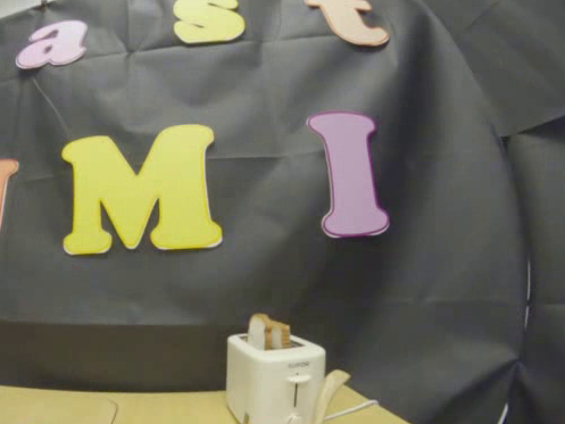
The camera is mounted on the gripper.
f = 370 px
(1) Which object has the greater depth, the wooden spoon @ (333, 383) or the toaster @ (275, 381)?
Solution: The toaster.
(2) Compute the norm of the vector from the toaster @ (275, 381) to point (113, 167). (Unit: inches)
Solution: It's about 24.0 in.
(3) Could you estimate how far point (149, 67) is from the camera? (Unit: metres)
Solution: I'd say 0.872 m.
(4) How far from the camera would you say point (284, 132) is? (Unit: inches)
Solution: 32.8 in or so.
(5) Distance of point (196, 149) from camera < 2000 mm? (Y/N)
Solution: Y
